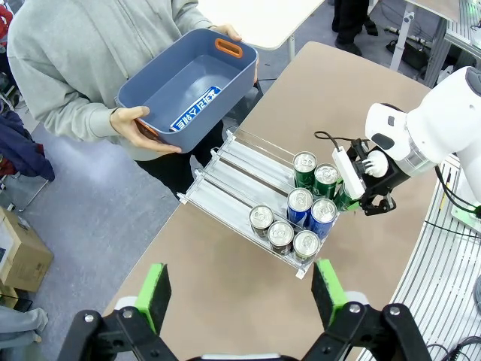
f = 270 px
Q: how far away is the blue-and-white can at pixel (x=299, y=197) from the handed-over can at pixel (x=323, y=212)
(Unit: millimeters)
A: approx. 57 mm
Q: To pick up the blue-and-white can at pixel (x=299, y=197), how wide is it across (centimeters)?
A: approx. 4.6 cm
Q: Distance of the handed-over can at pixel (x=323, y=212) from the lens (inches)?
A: approx. 20.0 in
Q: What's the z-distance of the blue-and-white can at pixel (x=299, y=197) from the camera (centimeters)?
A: approx. 53.2 cm
